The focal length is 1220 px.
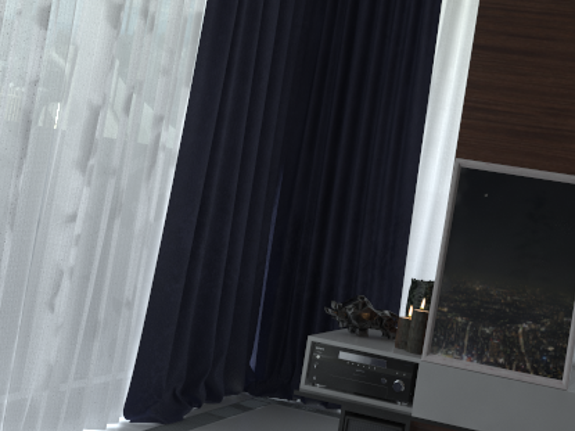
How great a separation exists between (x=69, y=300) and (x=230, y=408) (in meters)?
1.38

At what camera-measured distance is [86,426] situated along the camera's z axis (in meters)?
4.64

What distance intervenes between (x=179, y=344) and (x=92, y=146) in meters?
1.32

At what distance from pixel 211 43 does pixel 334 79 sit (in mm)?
1039

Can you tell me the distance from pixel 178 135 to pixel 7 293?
114cm

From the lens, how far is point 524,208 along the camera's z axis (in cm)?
413

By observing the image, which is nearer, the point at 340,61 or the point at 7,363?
the point at 7,363

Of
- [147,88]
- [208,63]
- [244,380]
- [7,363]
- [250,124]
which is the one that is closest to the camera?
[7,363]

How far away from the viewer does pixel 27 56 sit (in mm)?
3806

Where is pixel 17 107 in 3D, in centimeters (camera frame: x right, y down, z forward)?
(-83, -34, 381)

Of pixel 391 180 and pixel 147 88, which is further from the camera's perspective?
pixel 391 180

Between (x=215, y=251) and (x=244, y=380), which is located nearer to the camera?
(x=215, y=251)

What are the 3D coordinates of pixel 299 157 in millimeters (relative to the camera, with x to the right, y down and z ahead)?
(61, -283, 5907)

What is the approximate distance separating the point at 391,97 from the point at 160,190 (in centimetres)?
144

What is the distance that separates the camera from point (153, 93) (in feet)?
15.2

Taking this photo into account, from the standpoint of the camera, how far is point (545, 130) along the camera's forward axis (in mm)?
4117

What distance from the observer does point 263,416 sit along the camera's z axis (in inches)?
215

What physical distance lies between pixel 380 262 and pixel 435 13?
1210 mm

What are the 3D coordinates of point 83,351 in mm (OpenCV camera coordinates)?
(-730, 483, 4498)

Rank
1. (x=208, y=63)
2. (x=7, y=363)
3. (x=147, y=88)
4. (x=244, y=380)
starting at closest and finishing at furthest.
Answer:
1. (x=7, y=363)
2. (x=147, y=88)
3. (x=208, y=63)
4. (x=244, y=380)

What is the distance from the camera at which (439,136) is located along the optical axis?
582 centimetres

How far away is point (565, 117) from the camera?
4095 millimetres

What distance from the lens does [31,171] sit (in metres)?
3.96
